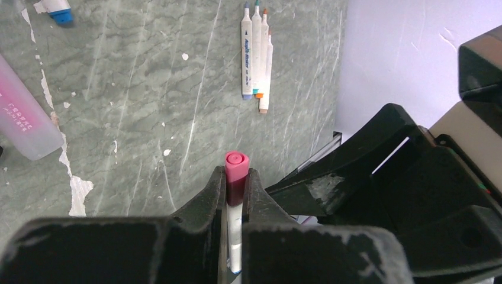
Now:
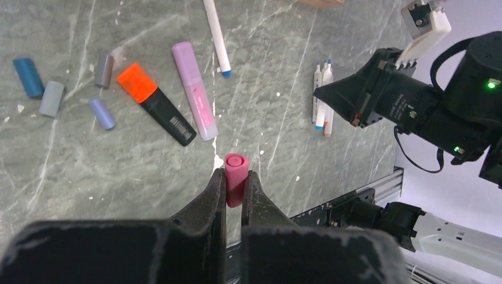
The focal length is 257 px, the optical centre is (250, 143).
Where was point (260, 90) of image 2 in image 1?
[151, 50]
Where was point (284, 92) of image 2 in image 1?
[195, 52]
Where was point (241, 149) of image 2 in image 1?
[126, 155]
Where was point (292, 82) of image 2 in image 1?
[207, 36]
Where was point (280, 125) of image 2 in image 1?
[194, 106]
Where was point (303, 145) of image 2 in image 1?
[231, 129]
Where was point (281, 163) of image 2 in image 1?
[201, 161]
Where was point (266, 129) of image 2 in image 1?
[170, 115]
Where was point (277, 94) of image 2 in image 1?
[184, 56]
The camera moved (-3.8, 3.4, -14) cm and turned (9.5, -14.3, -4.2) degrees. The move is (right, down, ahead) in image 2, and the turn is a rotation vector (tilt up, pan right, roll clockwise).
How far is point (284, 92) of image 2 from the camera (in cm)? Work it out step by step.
Same point in image 1: (195, 52)
Lens distortion: small
With the camera's turn undone = (195, 52) rotated by (-9.5, 14.3, 4.2) degrees = (266, 98)
Disparity in x = 266 - 284 = -18 px
Pixels from centre = 266 - 250 = 16 px
Depth = (focal length · move right - pixels from centre · move ahead) / disparity = (257 · (-3.8) - 16 · (-14)) / (-18) = (-976.6 - (-224)) / (-18) = -752.6 / (-18) = 41.8 cm
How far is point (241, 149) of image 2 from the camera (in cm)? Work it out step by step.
Same point in image 1: (126, 155)
Lens distortion: small
With the camera's turn undone = (126, 155) rotated by (-9.5, 14.3, 4.2) degrees = (194, 189)
Disparity in x = 194 - 241 = -47 px
Pixels from centre = 194 - 250 = -56 px
Depth = (focal length · move right - pixels from centre · move ahead) / disparity = (257 · (-3.8) - (-56) · (-14)) / (-47) = (-976.6 - 784) / (-47) = -1760.6 / (-47) = 37.5 cm
